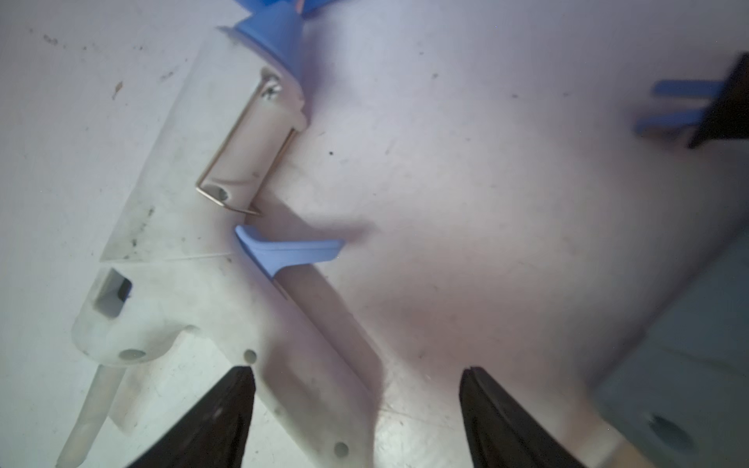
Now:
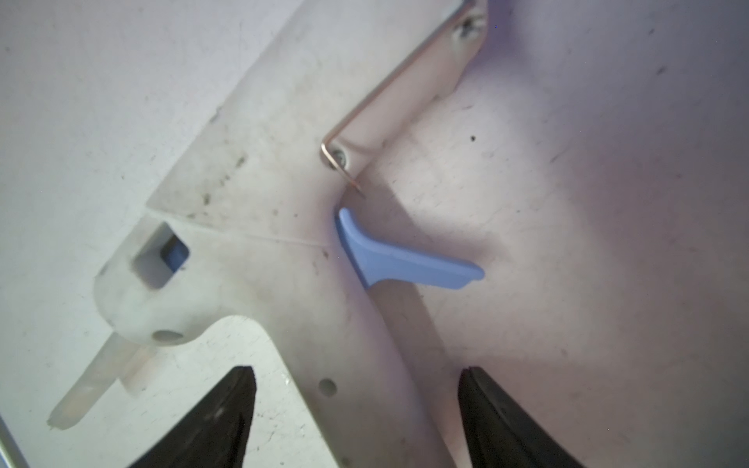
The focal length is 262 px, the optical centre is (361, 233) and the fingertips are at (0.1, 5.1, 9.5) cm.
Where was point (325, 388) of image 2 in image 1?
[249, 357]
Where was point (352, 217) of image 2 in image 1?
[245, 230]
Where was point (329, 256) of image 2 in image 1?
[232, 260]
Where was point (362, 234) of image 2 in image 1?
[254, 239]
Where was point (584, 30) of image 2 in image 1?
[381, 63]
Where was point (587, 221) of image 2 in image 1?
[421, 187]
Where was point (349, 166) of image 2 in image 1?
[232, 196]
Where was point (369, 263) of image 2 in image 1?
[265, 259]
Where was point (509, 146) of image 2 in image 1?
[356, 152]
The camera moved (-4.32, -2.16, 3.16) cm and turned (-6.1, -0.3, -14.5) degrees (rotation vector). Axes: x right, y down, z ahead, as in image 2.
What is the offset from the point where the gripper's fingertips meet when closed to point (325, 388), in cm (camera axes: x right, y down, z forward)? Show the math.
Same point in image 1: (249, 357)
Lens distortion: small
Without the rotation = (249, 357) rotated by (6.1, 0.3, 14.5) degrees = (232, 294)
Parallax in y = 294 - 388 = -94 px
Pixels from centre = 294 - 233 = 61 px
Depth = (focal length · move down - pixels from centre · move ahead) / parallax = (262 · (-2.16) - 61 · 3.16) / (-94) = (-565.92 - 192.76) / (-94) = -758.68 / (-94) = 8.1 cm
Right of the camera ≈ -1.1 cm
Down from the camera ≈ 4.4 cm
From the fingertips = (right, down, depth) - fingertips = (-1.1, 4.4, 8.1) - (0.1, 5.1, 9.5) = (-1.2, -0.7, -1.4) cm
Between the fingers? maybe
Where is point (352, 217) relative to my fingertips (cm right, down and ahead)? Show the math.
Same point in image 1: (245, 230)
Lens distortion: small
Without the rotation = (245, 230) rotated by (6.1, 0.3, 14.5) degrees = (253, 173)
Parallax in x = 253 - 352 = -99 px
Pixels from centre = 253 - 361 = -108 px
Depth = (focal length · move right - pixels from centre · move ahead) / parallax = (262 · (-4.32) - (-108) · 3.16) / (-99) = (-1131.84 - (-341.28)) / (-99) = -790.56 / (-99) = 8.0 cm
Right of the camera = (x - centre x) · depth / focal length = (352 - 361) · 8.0 / 262 = -0.3 cm
Down from the camera = (y - centre y) · depth / focal length = (217 - 233) · 8.0 / 262 = -0.5 cm
From the fingertips = (right, down, depth) - fingertips = (-0.3, -0.5, 8.0) - (0.1, 5.1, 9.5) = (-0.4, -5.6, -1.5) cm
Between the fingers? no
